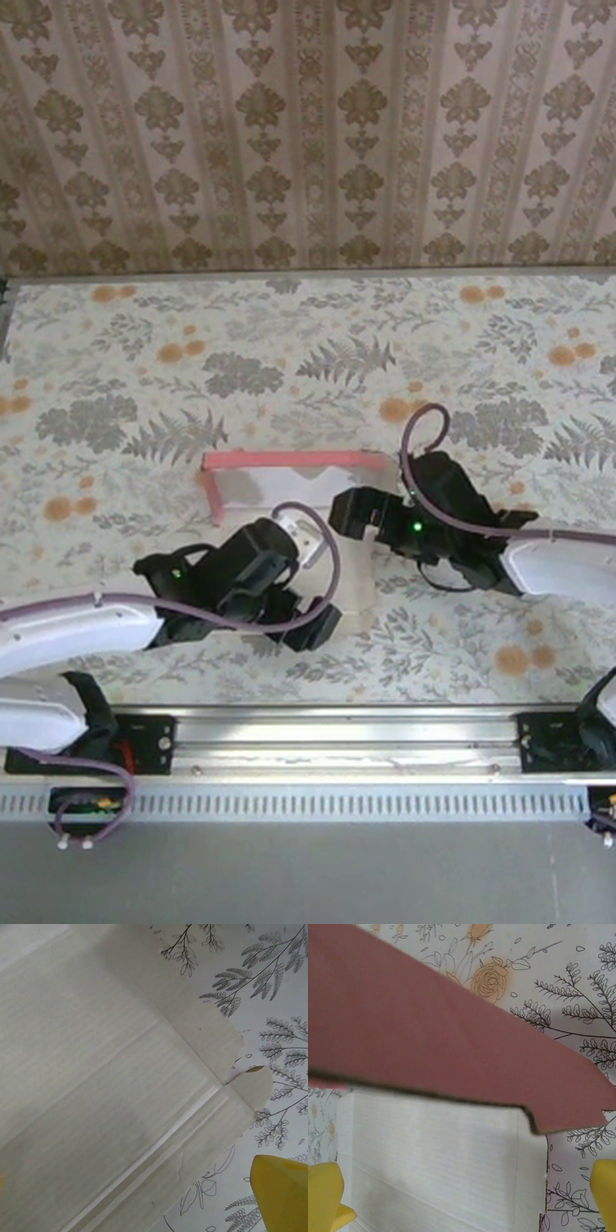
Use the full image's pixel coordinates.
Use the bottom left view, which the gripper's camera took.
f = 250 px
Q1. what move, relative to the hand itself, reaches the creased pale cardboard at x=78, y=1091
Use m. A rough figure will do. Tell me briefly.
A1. 0.02 m to the left, 0.01 m up and 0.05 m forward in the hand's frame.

